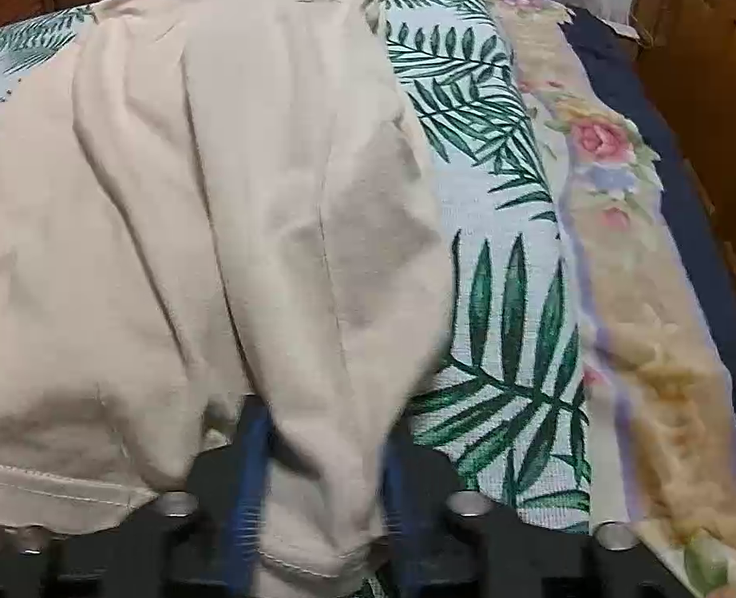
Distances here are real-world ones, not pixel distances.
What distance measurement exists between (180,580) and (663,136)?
94.8 centimetres

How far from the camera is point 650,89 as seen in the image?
1.587m

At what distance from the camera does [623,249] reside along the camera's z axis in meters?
0.565

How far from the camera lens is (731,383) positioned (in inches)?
17.46

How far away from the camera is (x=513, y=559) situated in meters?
0.064

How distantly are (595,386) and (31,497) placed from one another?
0.482 m

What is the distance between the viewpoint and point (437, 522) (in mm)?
75

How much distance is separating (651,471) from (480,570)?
437mm

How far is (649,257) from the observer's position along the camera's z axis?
56.0 cm

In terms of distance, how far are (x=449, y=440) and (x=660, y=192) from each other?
0.700 meters

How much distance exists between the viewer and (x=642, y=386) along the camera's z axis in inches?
17.81

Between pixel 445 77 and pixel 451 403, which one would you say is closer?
pixel 451 403

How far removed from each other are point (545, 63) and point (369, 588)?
1.013 meters

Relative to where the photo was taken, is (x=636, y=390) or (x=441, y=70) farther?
(x=636, y=390)

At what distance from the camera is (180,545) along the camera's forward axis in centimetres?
6.5

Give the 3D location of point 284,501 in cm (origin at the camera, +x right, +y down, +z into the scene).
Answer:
(-1.5, 3.9, 9.0)

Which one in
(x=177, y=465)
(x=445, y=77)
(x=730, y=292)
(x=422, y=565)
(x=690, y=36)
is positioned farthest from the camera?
(x=690, y=36)

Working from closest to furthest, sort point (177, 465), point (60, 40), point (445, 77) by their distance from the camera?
point (177, 465) → point (445, 77) → point (60, 40)

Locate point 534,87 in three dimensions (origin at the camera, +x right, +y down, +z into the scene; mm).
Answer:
(304, -373, 800)

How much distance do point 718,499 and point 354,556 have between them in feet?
1.532

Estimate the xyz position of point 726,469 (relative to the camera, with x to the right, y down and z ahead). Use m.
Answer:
(0.364, 0.169, 0.384)

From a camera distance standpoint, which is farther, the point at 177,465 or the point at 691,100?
the point at 691,100

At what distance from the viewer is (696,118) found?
4.163 feet
